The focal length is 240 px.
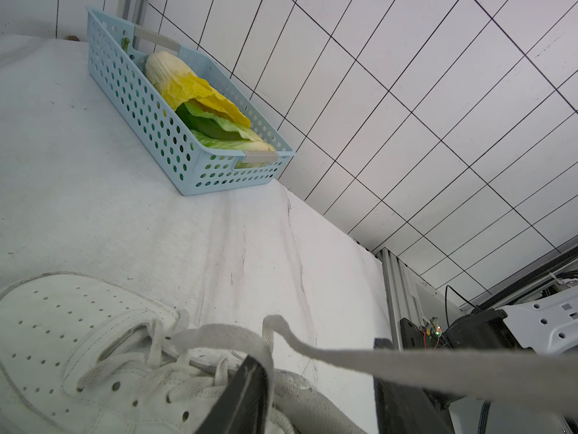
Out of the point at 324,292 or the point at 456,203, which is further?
the point at 456,203

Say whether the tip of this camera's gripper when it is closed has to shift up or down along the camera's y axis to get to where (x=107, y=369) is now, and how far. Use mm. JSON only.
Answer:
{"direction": "down", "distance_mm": 28}

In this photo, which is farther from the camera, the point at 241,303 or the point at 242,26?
the point at 242,26

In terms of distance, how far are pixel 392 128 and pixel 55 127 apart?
20.08 inches

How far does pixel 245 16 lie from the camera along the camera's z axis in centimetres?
45.5

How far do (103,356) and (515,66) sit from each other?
628mm

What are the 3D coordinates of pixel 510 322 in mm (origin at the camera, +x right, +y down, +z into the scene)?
(276, 123, 281)

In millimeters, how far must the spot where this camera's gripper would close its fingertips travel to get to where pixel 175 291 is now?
194

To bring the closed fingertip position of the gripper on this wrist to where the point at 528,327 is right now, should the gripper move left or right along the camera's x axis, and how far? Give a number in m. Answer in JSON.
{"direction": "right", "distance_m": 0.278}

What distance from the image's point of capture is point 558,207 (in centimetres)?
45.5

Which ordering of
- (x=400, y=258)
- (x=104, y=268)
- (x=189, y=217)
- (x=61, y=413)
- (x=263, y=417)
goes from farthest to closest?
(x=400, y=258)
(x=189, y=217)
(x=104, y=268)
(x=61, y=413)
(x=263, y=417)

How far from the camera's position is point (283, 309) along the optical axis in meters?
0.307

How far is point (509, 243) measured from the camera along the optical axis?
514 millimetres

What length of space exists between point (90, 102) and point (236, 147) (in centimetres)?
19.7

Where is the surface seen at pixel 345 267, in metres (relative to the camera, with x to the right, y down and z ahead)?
(0.108, 0.089, 0.447)

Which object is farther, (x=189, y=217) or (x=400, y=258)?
(x=400, y=258)

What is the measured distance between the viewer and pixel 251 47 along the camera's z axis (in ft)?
1.554

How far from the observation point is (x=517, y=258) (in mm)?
523

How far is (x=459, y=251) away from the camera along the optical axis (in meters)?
0.551

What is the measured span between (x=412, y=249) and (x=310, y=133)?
0.361 meters

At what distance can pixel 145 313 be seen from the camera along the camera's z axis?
0.568ft

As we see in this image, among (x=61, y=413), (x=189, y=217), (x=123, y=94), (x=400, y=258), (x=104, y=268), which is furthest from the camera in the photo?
(x=400, y=258)

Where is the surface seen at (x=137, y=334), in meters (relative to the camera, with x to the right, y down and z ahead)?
(-0.097, 0.071, 0.164)

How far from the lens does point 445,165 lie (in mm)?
479

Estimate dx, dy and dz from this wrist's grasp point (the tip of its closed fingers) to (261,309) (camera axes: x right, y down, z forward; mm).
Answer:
(-39, 52, 195)

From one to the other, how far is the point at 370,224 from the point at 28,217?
55.5cm

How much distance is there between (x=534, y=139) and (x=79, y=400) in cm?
67.0
